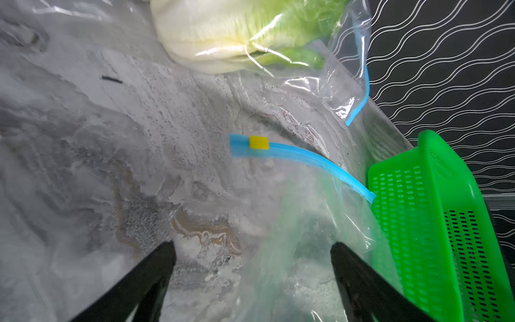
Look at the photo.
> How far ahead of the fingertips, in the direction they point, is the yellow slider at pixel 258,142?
roughly 13.8 centimetres
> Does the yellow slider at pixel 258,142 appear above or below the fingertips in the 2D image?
above
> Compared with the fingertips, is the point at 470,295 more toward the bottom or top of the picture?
bottom
